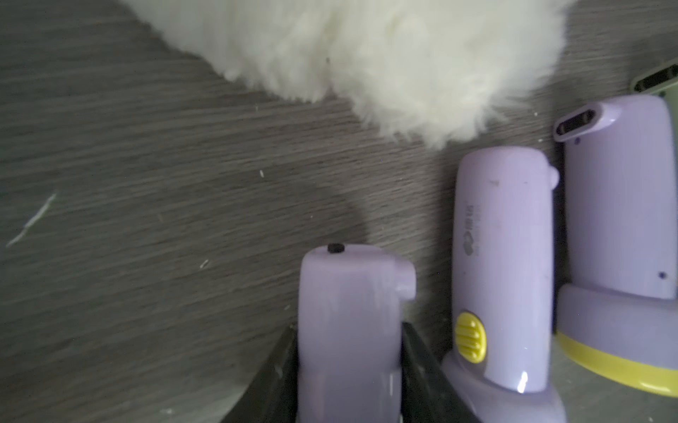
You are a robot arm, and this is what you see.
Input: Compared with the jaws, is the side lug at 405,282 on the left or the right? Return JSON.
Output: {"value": "right"}
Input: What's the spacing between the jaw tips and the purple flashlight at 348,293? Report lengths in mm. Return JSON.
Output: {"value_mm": 34}
